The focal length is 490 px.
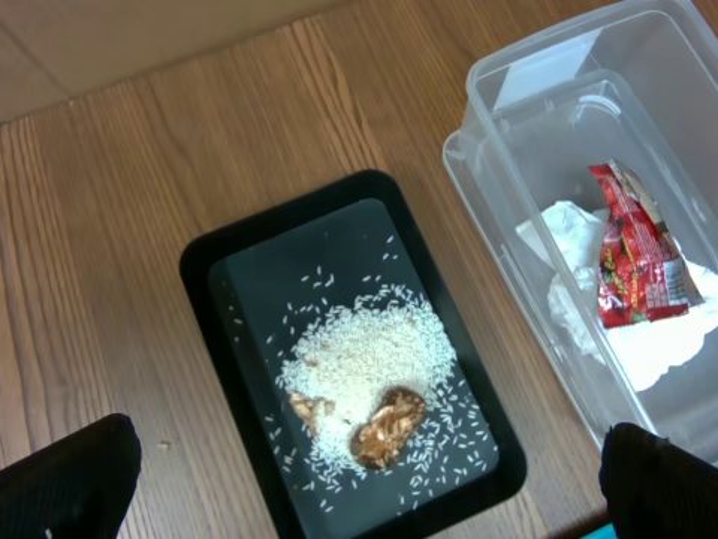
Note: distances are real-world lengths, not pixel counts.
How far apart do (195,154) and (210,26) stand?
115mm

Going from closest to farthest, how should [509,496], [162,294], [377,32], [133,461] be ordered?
[133,461], [509,496], [162,294], [377,32]

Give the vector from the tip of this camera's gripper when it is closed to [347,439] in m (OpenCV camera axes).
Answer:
(-0.010, 0.101, 0.290)

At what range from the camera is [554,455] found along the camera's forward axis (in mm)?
386

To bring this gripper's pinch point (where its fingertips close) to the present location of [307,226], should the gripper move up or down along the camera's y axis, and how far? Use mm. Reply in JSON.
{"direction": "up", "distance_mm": 71}

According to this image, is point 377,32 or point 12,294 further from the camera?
point 377,32

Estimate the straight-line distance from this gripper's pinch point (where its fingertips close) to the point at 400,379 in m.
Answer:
0.308

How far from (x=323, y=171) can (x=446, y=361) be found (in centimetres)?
19.7

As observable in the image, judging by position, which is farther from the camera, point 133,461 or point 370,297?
point 370,297

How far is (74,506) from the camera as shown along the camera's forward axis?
77 millimetres

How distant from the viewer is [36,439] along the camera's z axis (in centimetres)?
39.4

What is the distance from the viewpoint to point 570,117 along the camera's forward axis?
44.4 centimetres

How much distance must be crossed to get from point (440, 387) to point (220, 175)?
10.42 inches

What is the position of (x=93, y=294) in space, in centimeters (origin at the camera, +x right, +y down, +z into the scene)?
(-22.5, 2.1, 41.7)

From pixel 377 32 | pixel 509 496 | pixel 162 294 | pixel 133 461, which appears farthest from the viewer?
pixel 377 32

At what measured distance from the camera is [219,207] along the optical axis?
1.415ft

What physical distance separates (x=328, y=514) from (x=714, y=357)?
347 millimetres

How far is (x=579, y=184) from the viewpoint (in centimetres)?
43.1

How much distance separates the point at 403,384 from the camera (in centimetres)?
39.6

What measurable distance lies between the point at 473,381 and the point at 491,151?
183 mm

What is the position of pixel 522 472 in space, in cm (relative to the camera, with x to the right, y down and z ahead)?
(13.0, 16.1, 38.0)

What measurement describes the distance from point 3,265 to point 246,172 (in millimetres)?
222

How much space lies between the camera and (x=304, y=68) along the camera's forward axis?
0.459 metres

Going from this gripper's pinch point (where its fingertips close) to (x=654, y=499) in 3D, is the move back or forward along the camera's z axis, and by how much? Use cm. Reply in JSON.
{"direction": "back", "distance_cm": 1.7}

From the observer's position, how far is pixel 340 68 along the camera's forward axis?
459 millimetres

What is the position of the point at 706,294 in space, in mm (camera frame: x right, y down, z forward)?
(290, 21, 392)

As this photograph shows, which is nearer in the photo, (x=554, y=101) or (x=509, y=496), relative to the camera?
(x=509, y=496)
